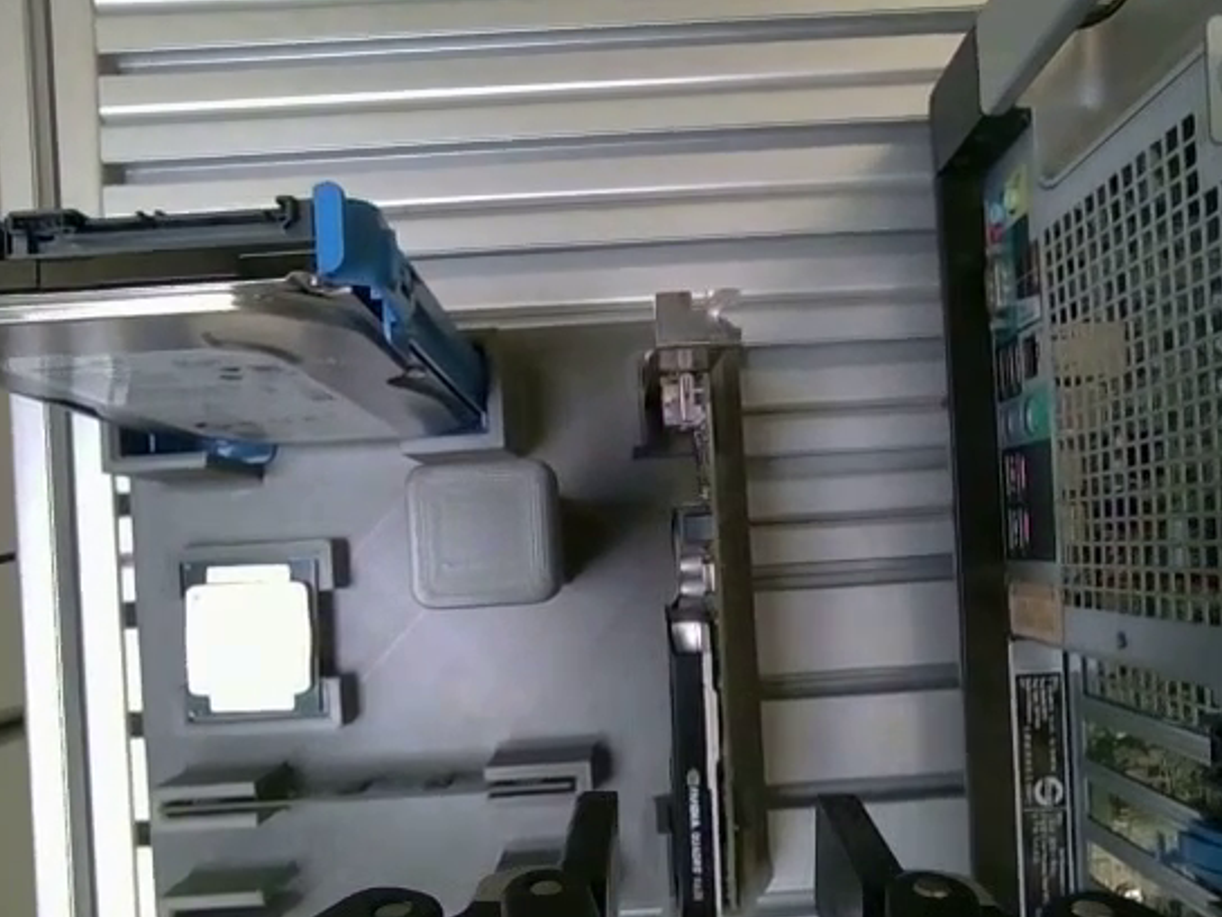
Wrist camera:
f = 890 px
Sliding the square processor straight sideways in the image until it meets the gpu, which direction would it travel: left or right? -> Right
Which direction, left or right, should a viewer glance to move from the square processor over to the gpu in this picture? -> Right
